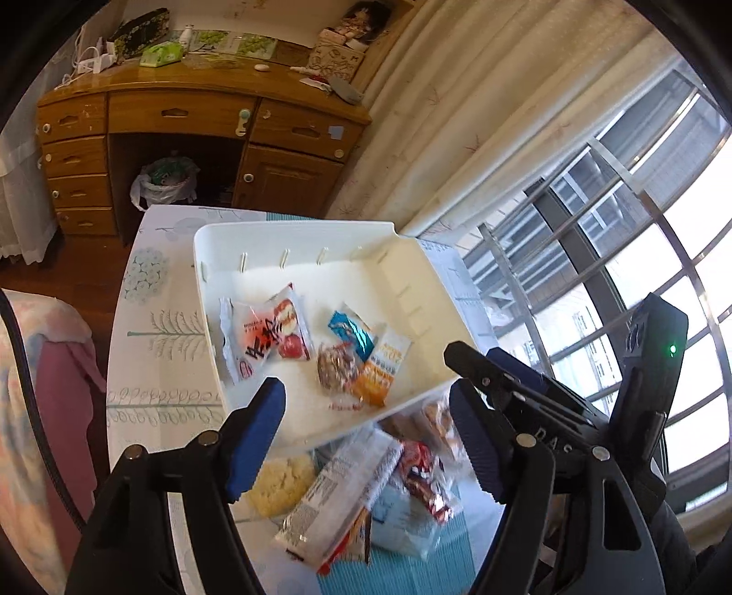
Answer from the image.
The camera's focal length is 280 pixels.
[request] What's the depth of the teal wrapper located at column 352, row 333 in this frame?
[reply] 14.3in or so.
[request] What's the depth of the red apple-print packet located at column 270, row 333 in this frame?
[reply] 11.0in or so.
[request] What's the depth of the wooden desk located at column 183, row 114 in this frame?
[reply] 20.7in or so.
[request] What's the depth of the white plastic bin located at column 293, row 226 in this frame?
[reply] 13.0in or so.
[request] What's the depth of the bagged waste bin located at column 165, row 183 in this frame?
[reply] 33.9in or so.
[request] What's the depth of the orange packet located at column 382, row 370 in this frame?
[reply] 14.1in or so.
